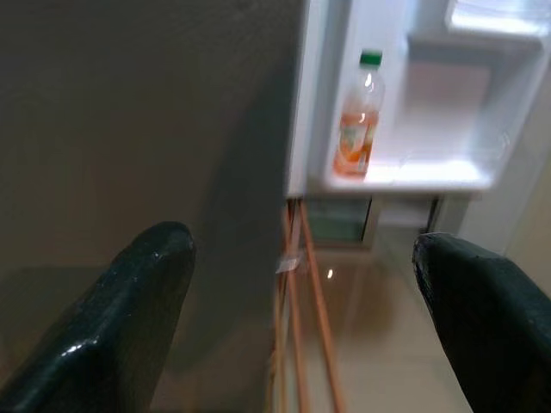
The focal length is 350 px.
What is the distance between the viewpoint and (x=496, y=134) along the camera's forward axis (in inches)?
21.15

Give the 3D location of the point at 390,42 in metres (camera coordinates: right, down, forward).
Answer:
(0.153, -0.223, 0.474)

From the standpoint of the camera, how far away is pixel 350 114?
0.465 m

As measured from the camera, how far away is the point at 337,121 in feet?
1.562

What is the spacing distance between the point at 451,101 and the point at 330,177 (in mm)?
222

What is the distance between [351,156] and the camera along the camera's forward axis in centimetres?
49.3

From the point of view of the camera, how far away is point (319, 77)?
48.4 centimetres

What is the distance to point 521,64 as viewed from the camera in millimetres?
489

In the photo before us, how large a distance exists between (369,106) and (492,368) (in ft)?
1.416

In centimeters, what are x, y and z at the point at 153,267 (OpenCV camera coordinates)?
(-2.6, 1.3, 7.4)

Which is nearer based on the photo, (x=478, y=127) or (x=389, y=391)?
(x=478, y=127)

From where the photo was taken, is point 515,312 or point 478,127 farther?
point 478,127

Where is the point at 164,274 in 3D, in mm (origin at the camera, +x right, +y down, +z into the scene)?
(-25, 15, 79)

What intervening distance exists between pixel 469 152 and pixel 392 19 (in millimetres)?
258

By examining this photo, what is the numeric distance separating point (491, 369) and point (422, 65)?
512 millimetres

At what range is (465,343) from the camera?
0.078 metres

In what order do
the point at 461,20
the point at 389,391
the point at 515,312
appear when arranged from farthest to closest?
the point at 389,391
the point at 461,20
the point at 515,312

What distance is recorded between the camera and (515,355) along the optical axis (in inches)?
2.46

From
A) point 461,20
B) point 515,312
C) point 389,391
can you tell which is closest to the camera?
point 515,312

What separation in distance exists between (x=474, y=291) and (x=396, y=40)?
0.481m

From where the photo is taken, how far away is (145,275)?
71 mm

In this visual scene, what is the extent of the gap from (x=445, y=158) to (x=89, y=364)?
615 millimetres

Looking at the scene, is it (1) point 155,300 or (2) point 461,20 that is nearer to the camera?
(1) point 155,300
